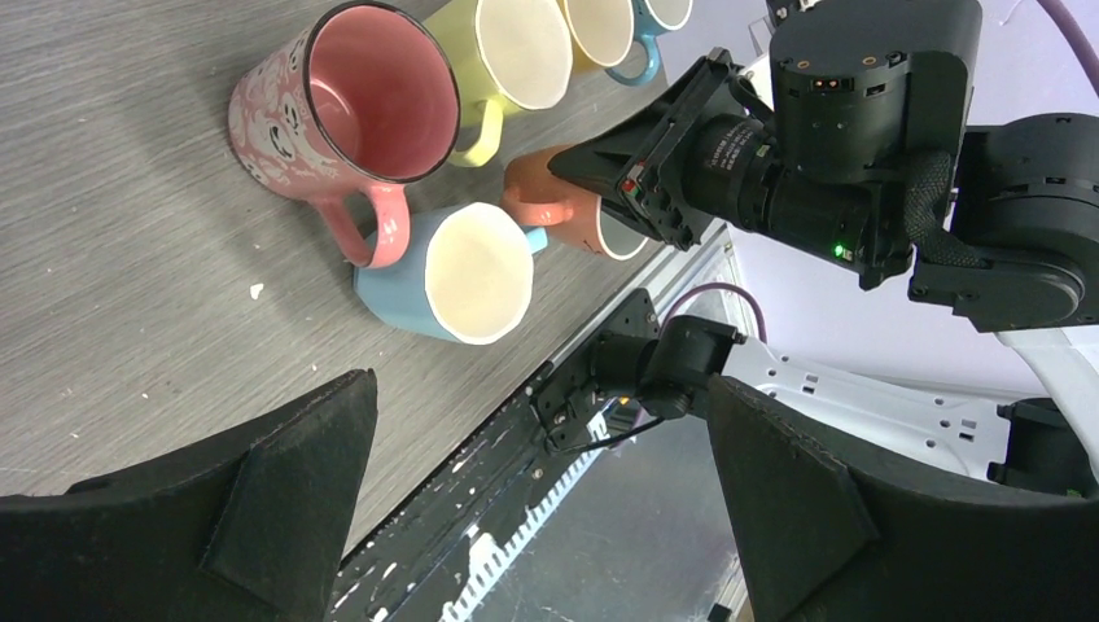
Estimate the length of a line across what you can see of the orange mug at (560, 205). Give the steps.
Physical size ≈ 9.0 cm
Edges: (521, 157), (600, 254)
Apparent size = √((600 − 521)² + (254 − 157)²) = 125 px
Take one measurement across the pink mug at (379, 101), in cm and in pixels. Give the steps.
Physical size ≈ 12.4 cm
Edges: (294, 199), (434, 38)
Apparent size = √((434 − 294)² + (199 − 38)²) = 213 px
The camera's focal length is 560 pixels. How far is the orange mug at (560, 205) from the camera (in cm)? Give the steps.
Depth = focal length × physical size / apparent size = 560 × 9.0 / 125 = 40.3 cm
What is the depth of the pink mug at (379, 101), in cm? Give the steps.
Depth = focal length × physical size / apparent size = 560 × 12.4 / 213 = 32.6 cm
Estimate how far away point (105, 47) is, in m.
0.29
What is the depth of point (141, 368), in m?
0.31
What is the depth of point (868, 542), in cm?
7.4
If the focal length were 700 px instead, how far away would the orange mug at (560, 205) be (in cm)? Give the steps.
Depth = focal length × physical size / apparent size = 700 × 9.0 / 125 = 50.4 cm
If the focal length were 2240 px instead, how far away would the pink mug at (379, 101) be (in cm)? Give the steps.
Depth = focal length × physical size / apparent size = 2240 × 12.4 / 213 = 130.4 cm
